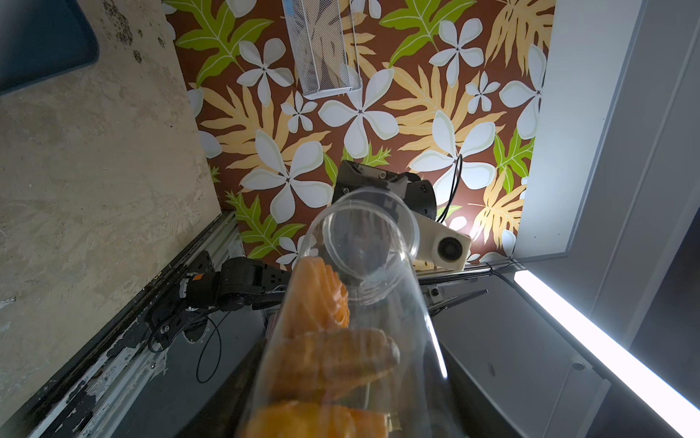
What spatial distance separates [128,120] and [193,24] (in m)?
0.346

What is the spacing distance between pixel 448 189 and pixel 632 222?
5.290 feet

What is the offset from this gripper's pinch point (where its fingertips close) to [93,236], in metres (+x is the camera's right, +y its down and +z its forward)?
(-0.333, -0.026, 0.224)

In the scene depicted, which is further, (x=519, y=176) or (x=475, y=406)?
(x=519, y=176)

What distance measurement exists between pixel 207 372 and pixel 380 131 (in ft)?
2.251

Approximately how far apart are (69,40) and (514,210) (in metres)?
1.050

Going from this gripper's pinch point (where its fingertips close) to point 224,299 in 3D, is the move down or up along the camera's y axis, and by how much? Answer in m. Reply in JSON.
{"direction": "down", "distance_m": 0.094}

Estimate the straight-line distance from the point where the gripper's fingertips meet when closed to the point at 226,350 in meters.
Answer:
0.651

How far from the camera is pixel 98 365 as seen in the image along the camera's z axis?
310 mm

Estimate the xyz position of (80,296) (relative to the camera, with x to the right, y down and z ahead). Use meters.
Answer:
(-0.326, 0.091, 0.297)

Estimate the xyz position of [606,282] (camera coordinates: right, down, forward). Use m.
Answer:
(1.781, 0.425, 1.688)

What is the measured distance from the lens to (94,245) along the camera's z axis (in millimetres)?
321

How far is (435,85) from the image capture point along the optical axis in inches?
26.07

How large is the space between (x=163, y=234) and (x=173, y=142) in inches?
7.18

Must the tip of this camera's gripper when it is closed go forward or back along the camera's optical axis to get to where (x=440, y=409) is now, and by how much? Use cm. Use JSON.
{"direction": "back", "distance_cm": 3.7}

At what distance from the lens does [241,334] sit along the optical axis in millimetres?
704

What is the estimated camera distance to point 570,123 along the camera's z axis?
741 millimetres

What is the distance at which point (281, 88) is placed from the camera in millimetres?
646

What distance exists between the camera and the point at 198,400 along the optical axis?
19.18 inches

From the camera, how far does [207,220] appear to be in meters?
0.608

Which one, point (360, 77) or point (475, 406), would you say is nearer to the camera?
point (475, 406)

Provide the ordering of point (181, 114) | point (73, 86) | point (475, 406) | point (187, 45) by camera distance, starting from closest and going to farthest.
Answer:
point (475, 406), point (73, 86), point (181, 114), point (187, 45)

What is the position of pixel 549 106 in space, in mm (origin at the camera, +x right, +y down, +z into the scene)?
(582, -299, 708)

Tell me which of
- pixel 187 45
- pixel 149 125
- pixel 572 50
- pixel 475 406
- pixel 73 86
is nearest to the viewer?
pixel 475 406

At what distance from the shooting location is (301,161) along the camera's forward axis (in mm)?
713

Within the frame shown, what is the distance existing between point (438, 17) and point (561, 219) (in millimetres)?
771

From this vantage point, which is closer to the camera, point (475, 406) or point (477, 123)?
point (475, 406)
